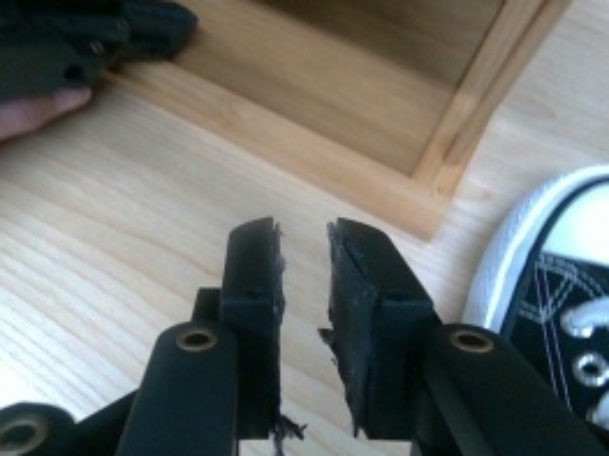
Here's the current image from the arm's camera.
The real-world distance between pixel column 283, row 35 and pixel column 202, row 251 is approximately 12 centimetres.
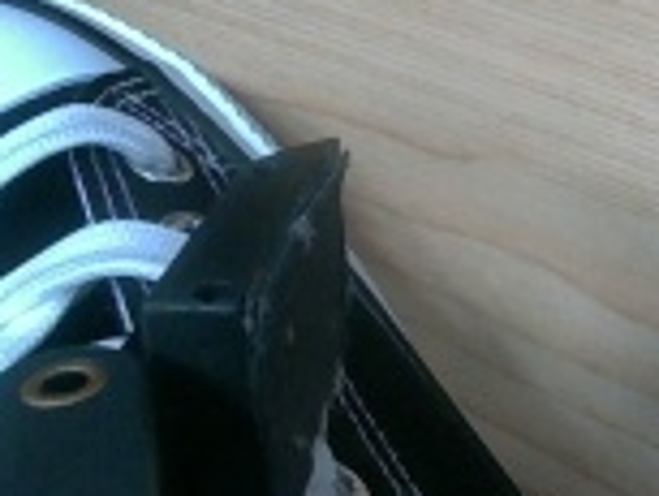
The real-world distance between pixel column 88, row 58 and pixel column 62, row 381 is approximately 9 centimetres.
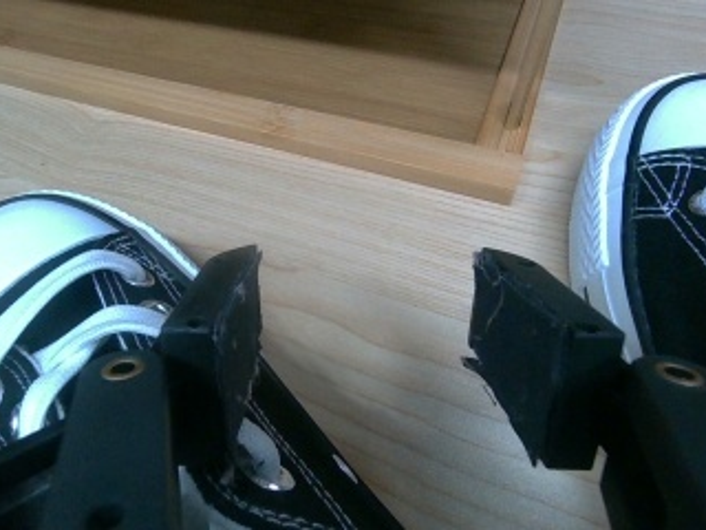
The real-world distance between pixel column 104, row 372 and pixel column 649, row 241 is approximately 15 centimetres.
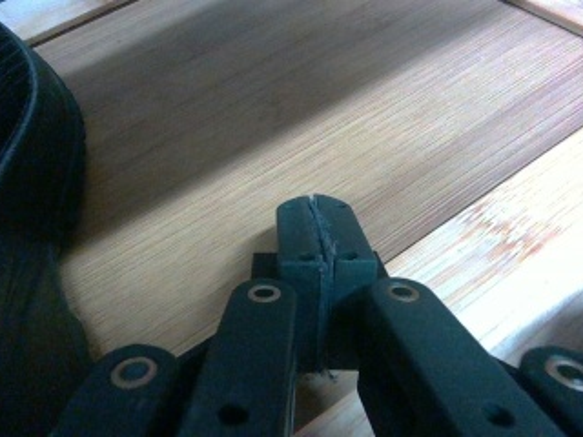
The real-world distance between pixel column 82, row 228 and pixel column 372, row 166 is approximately 10 centimetres.
